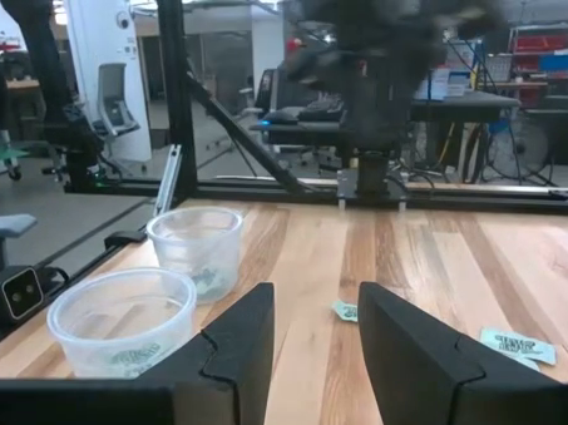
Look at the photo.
Q1. Is the fingertip distance to the pale green packet at (512, 344) shorter than 0.15 metres? Return a boolean.
A1. False

